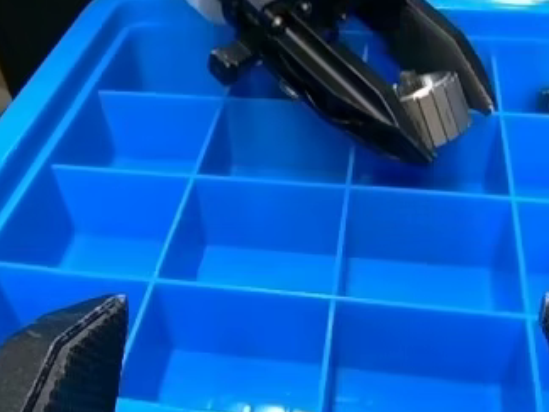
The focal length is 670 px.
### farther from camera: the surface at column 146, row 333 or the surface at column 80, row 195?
The surface at column 80, row 195

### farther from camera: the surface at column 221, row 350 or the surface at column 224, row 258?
The surface at column 224, row 258

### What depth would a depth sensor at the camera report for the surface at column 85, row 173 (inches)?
9.6 in

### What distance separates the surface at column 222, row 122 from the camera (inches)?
10.5 in

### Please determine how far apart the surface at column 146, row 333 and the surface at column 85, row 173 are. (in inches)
2.9 in

